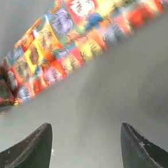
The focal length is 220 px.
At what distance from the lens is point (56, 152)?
211mm

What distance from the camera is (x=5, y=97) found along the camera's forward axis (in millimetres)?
208

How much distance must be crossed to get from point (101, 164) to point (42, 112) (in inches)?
3.06

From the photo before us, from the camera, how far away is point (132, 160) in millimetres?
106

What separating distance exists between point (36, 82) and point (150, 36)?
109mm

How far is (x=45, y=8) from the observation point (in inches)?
8.23

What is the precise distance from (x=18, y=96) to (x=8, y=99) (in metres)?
0.01

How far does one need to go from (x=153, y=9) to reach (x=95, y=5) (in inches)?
1.60

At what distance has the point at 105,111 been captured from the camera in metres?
0.17

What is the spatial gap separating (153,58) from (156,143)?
58mm

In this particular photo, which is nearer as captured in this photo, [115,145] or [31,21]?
[115,145]

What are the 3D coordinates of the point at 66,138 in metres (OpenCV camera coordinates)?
(-0.016, 0.049, 0.202)

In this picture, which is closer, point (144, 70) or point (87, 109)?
point (144, 70)

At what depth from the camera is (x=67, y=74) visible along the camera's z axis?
0.19 metres

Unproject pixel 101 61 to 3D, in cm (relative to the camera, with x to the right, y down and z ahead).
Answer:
(1.4, -1.7, 17.5)

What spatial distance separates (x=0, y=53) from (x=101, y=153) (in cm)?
16.0

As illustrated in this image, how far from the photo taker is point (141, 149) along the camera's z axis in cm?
9.6

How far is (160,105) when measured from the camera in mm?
148

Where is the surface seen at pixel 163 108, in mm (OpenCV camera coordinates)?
(53, 16, 147)

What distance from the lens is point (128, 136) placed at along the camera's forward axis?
0.393 feet

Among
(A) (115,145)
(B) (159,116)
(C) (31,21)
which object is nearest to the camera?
(B) (159,116)

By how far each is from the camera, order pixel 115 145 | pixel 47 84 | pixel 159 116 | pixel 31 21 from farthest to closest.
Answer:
pixel 31 21 → pixel 47 84 → pixel 115 145 → pixel 159 116
